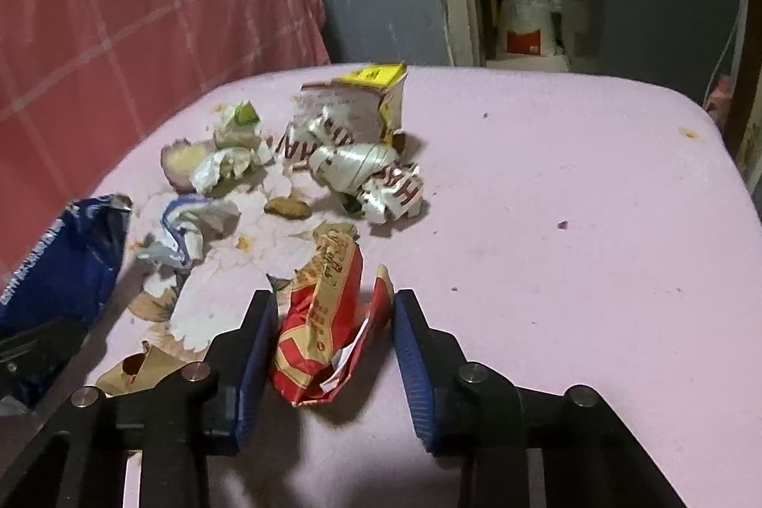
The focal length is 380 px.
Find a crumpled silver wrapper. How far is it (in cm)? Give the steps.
Location: (364, 168)
Edge pixels: (312, 172), (385, 168)
Apparent size = √((385 - 312)² + (172 - 168)²) = 73 px
Real size ≈ 3.3 cm
Depth = focal length · real size / apparent size = 380 · 3.3 / 73 = 17.2 cm
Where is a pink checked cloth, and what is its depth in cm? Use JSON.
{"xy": [55, 51], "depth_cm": 23.9}
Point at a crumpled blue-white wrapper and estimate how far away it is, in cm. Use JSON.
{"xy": [185, 230], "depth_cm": 16.9}
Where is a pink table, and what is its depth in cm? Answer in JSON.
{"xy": [579, 254], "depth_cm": 12.4}
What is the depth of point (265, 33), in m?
0.48
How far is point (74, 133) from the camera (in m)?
0.28
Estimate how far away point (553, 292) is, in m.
0.12
